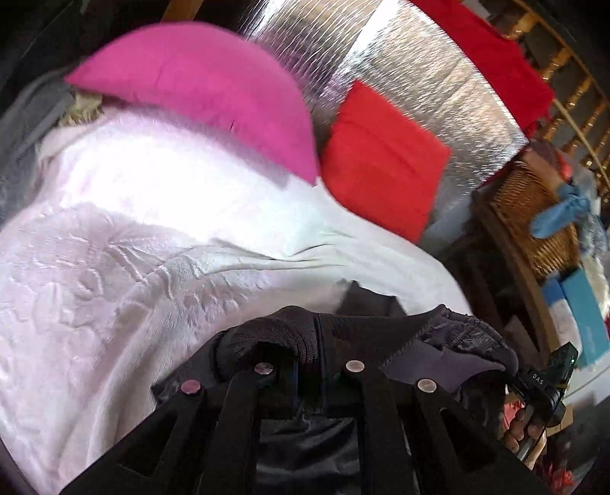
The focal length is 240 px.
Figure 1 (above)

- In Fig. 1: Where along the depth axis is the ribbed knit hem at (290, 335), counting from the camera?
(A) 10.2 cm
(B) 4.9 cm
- (A) 10.2 cm
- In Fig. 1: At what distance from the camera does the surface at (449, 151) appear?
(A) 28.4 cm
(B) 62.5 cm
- (B) 62.5 cm
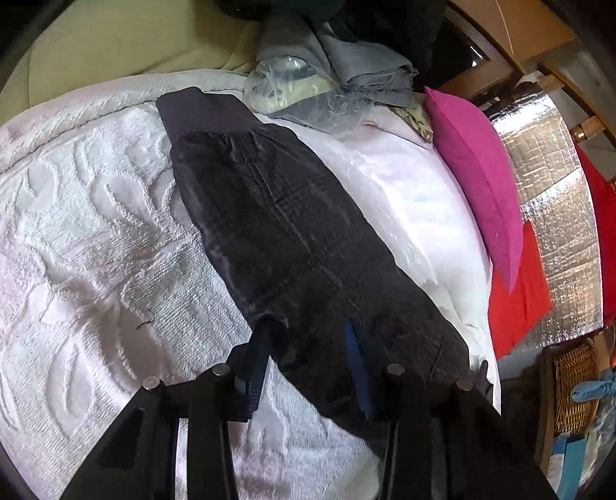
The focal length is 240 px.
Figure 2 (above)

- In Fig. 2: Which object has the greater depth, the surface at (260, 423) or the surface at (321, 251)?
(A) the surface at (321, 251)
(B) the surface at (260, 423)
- (A) the surface at (321, 251)
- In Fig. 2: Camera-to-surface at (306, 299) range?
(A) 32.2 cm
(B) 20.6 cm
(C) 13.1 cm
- (C) 13.1 cm
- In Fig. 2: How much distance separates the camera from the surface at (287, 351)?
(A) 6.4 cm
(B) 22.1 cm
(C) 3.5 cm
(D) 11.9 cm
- (D) 11.9 cm
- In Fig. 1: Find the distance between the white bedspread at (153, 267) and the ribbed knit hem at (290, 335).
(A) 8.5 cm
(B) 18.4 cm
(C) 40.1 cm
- (B) 18.4 cm
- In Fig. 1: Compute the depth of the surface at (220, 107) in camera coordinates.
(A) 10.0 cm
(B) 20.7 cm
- (B) 20.7 cm
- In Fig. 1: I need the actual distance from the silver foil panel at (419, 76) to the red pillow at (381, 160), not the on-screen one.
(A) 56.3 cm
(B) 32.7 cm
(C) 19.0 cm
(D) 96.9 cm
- (B) 32.7 cm
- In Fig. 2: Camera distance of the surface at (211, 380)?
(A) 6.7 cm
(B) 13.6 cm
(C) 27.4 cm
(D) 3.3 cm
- (A) 6.7 cm
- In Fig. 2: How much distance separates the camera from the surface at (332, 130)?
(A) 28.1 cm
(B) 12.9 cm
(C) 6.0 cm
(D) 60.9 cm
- (A) 28.1 cm
